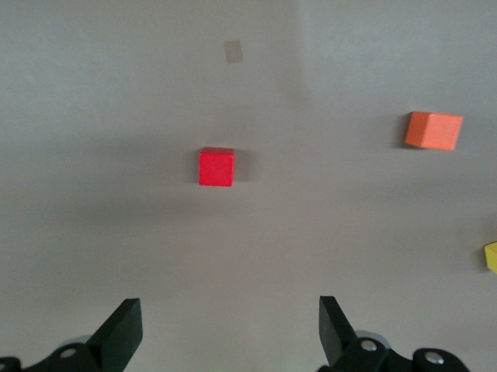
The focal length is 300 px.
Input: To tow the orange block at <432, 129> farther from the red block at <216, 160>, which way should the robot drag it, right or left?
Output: right
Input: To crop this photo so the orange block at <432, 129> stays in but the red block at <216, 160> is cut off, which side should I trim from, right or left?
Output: left
